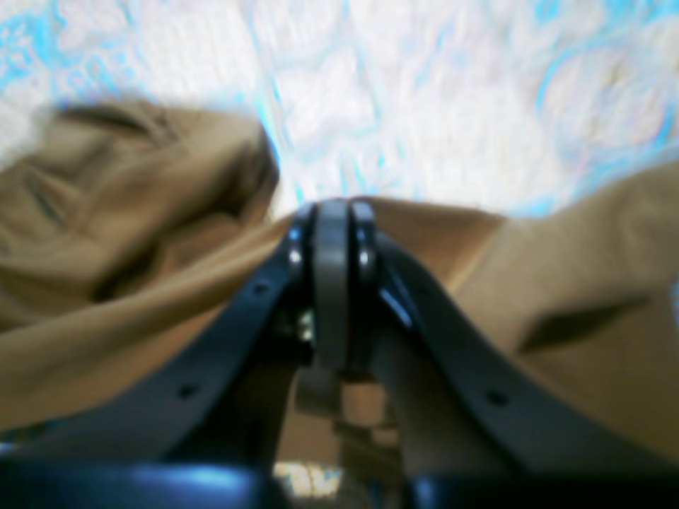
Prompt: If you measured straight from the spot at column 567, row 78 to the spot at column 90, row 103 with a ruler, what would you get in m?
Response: About 0.373 m.

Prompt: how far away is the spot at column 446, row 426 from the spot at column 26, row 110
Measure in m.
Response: About 0.428 m.

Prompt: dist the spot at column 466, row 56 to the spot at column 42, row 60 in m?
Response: About 0.376 m.

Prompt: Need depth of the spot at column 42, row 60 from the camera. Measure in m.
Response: About 0.354 m.

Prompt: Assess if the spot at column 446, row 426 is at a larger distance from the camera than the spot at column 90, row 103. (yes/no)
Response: No.

